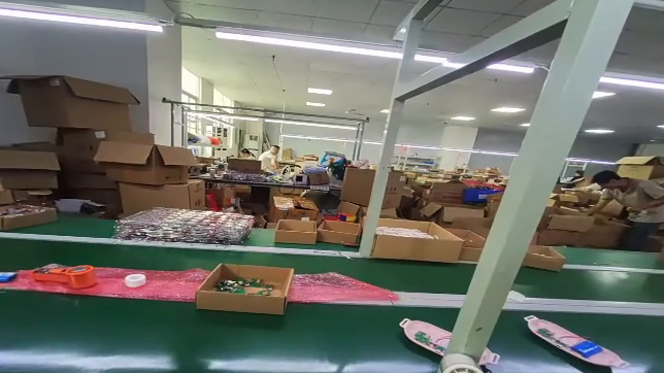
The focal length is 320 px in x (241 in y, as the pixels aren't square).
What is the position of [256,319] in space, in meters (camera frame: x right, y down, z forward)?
(-0.183, 0.424, 0.734)

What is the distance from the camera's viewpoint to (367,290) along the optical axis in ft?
2.916

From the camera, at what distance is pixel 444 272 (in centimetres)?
136.4

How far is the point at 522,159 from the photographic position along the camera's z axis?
42.5 centimetres

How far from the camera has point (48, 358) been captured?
53.3 centimetres

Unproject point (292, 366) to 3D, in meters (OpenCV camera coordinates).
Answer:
(-0.074, 0.451, 0.562)

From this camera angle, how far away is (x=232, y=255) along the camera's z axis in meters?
1.297

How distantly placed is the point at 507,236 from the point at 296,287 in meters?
0.635

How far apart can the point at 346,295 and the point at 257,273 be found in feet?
0.888

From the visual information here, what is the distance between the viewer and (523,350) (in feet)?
2.317

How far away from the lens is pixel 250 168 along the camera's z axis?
3.790 meters

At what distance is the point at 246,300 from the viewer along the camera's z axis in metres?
0.736

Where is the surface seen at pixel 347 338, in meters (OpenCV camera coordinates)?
(0.035, 0.448, 0.675)

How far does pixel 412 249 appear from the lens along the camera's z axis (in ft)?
4.178
